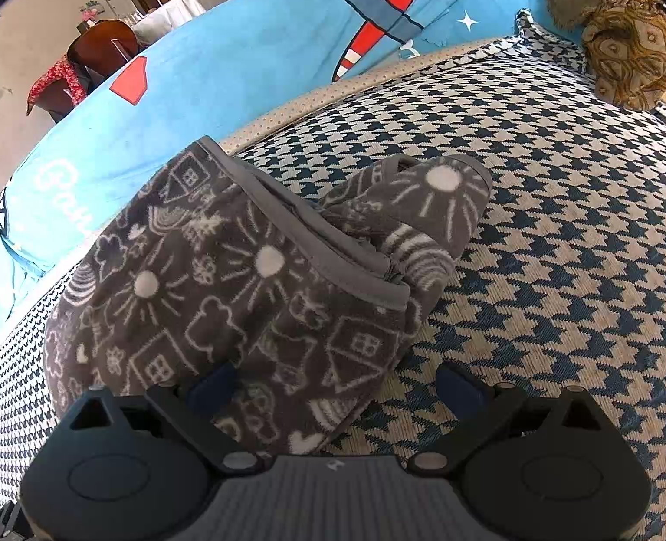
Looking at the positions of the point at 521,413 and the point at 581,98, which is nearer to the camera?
the point at 521,413

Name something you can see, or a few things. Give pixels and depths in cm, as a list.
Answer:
- grey banded hem (323, 249): 14.3 cm

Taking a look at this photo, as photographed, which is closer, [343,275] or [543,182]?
[343,275]

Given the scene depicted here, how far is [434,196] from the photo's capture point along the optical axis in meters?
0.150

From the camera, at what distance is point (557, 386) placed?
121 millimetres

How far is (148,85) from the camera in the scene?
29.7 centimetres

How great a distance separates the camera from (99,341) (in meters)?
0.153

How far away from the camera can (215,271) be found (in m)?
0.166

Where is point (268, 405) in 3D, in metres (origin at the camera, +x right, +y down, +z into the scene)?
(-0.028, 0.059, 0.132)

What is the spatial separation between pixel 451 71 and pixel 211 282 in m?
0.340

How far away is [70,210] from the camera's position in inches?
13.71

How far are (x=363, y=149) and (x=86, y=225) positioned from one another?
1.313 feet

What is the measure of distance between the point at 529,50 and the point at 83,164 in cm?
63.6

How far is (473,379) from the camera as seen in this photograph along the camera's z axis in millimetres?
101

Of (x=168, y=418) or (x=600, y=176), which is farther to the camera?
(x=600, y=176)

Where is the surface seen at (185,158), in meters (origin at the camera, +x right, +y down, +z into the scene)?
(-0.103, -0.081, 0.203)

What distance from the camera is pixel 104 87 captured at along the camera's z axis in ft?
0.945

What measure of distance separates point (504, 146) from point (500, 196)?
55 mm
